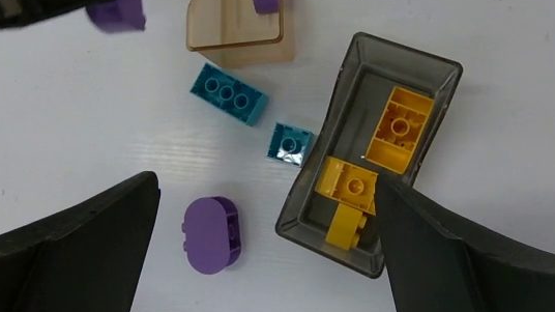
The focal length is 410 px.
**Does the dark grey container near (437, 76) appear on the left or right relative to the tool tip?**
Right.

**How far forward is the dark grey container near (437, 76), measured from the fingertips along where the gripper points? Give it in cm.**
15.2 cm.

